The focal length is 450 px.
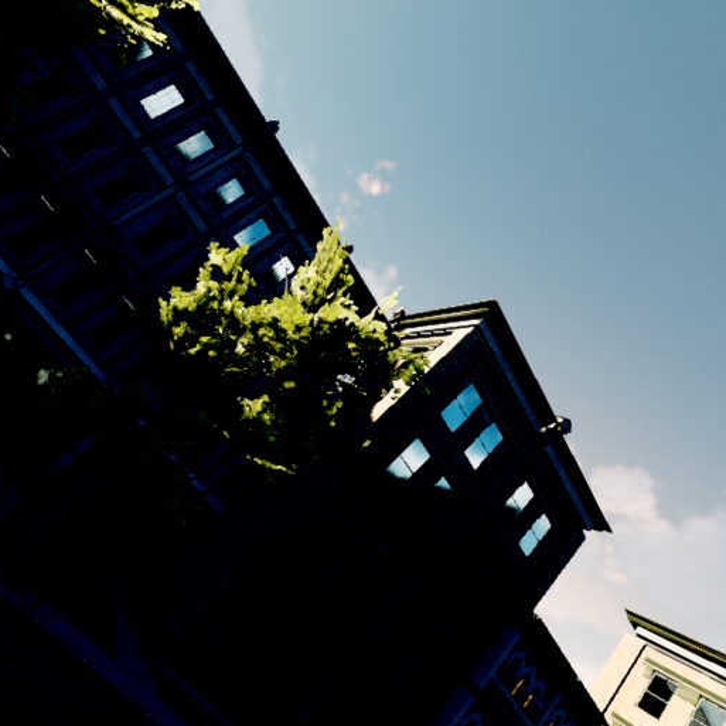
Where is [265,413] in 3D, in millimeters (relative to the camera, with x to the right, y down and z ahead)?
(-2201, 1184, 10032)

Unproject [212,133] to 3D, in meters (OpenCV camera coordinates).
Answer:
(-5.27, -7.95, 16.20)

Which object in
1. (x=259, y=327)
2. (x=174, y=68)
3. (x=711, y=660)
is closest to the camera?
(x=259, y=327)

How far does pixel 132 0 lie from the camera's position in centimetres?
942

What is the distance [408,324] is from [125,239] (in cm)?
1157

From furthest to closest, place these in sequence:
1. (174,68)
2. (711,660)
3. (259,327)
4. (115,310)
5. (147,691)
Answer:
(711,660), (174,68), (115,310), (147,691), (259,327)

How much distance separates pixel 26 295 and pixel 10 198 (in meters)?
2.90

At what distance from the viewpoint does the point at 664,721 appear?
18.9m

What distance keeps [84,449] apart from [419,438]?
434 inches

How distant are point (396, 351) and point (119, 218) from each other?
10.4 meters

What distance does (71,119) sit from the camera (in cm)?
1404

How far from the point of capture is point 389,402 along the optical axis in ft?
48.6

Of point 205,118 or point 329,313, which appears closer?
point 329,313

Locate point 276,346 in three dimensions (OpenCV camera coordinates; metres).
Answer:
(-1.88, -0.33, 9.82)

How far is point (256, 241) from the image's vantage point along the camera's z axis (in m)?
17.0

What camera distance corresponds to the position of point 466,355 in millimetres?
16137

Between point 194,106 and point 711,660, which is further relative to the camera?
point 711,660

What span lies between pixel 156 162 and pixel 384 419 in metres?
11.4

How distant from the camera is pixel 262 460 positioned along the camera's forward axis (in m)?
9.22

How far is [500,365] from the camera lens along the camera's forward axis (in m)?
17.0

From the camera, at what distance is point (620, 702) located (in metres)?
20.2

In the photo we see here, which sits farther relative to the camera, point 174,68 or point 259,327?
point 174,68

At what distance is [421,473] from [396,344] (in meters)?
5.94
